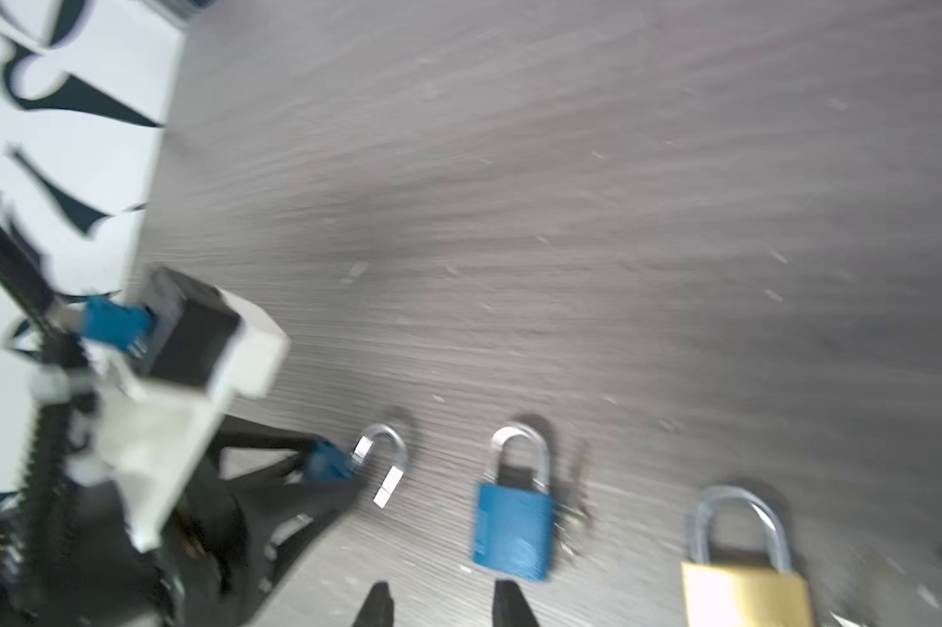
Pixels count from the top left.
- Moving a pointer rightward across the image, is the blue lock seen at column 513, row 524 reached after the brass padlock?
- no
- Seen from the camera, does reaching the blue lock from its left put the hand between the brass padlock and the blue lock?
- no
